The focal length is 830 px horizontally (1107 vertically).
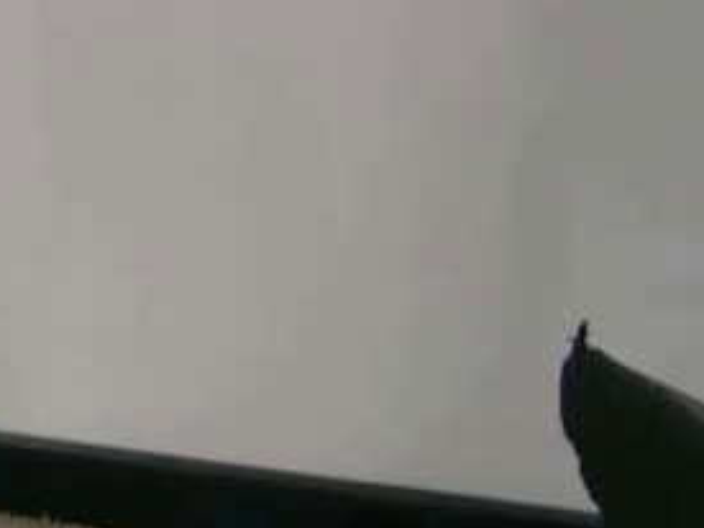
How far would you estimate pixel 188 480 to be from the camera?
1.740 ft

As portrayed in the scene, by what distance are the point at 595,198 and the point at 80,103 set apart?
286mm

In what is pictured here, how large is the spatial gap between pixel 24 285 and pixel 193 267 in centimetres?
11.6

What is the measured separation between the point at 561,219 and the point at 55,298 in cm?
30.2

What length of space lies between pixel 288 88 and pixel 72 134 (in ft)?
0.432

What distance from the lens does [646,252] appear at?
0.475 m

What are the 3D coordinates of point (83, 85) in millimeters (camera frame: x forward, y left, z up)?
(479, 157, 80)

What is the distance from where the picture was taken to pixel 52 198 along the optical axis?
498 millimetres

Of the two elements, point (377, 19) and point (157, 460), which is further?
point (157, 460)

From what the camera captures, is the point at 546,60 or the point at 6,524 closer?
the point at 546,60

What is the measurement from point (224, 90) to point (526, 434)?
8.95 inches

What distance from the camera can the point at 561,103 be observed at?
46.0 centimetres

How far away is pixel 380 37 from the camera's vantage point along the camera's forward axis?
0.459m

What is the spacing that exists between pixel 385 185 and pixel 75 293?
20.0 centimetres

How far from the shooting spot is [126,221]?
0.497m

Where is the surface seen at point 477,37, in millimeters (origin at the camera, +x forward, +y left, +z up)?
(456, -60, 85)

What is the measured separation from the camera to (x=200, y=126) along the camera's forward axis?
0.479 m

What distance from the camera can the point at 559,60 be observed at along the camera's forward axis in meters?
0.455

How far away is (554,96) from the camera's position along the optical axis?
1.507ft

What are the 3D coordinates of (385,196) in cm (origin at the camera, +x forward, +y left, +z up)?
(48.0, -1.6, 2.7)
